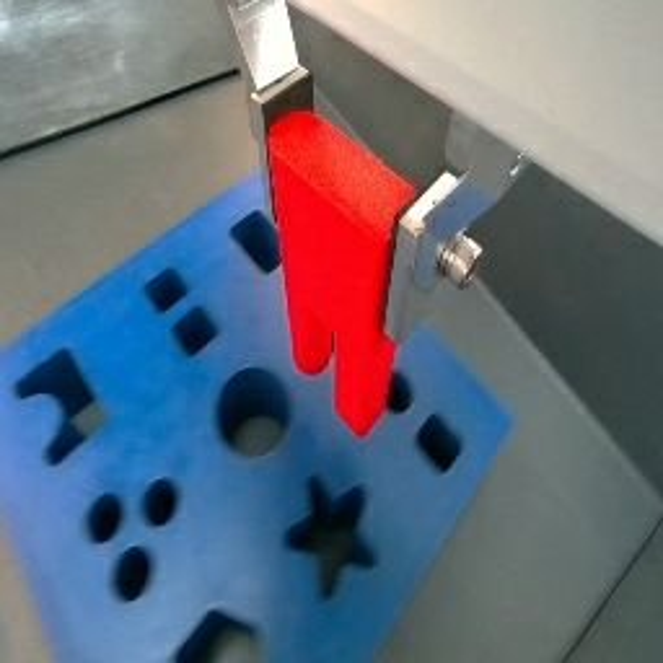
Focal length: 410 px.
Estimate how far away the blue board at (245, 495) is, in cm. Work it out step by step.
Real size ~ 23.4 cm
Edge pixels: (47, 320), (390, 624)
Apparent size = sqrt((390 - 47)**2 + (624 - 320)**2) = 458 px
Depth = focal length * real size / apparent size = 410 * 23.4 / 458 = 20.9 cm
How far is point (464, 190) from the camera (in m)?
0.096
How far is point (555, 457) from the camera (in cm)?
28.3
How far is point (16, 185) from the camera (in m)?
0.362
